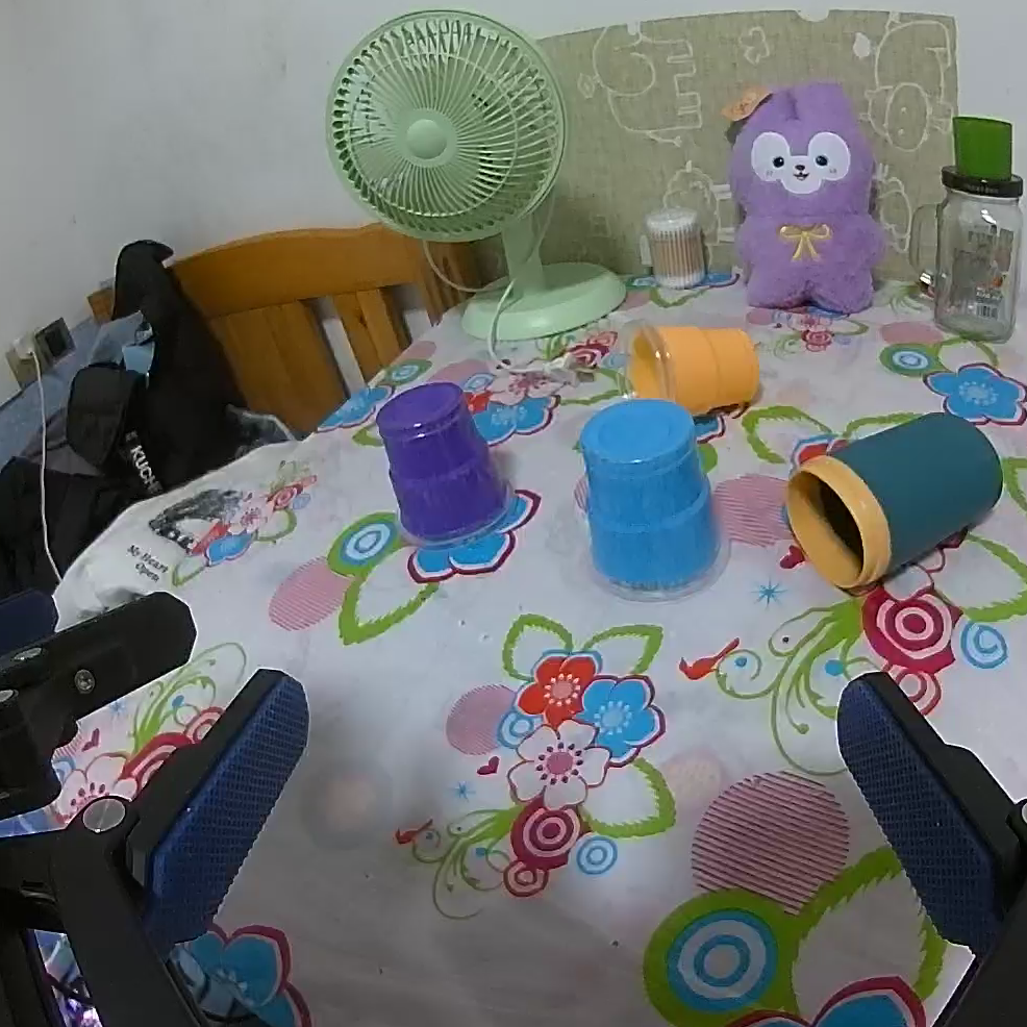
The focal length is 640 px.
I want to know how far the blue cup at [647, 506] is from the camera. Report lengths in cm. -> 28.8
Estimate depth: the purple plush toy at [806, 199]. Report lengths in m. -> 0.495
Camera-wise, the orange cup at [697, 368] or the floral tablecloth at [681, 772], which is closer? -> floral tablecloth
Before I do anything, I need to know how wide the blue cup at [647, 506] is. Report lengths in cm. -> 5.9
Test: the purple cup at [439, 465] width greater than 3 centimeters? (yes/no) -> Yes
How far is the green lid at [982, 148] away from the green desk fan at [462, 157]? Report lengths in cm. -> 42.4
